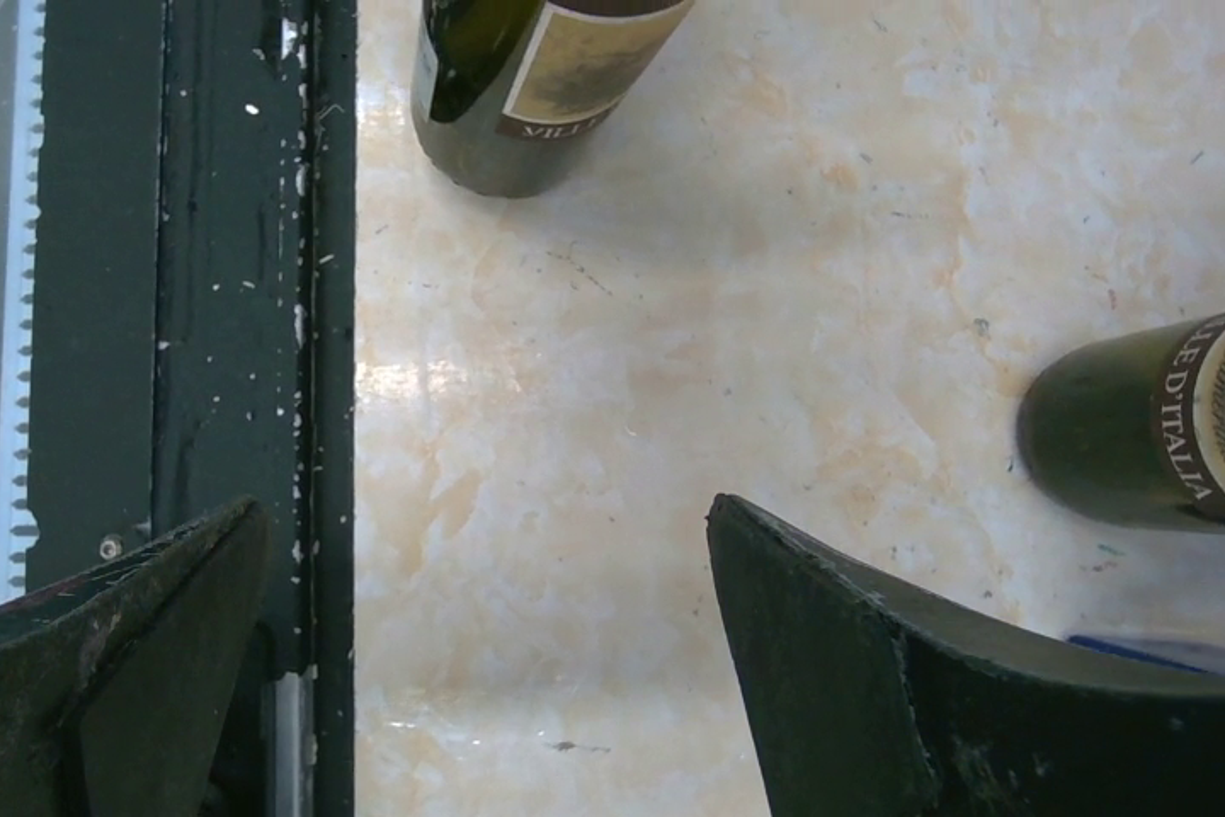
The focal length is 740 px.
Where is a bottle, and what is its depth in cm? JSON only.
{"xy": [1125, 404], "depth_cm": 24.3}
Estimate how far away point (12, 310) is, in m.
0.310
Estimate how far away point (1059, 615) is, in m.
0.295
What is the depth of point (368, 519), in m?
0.305
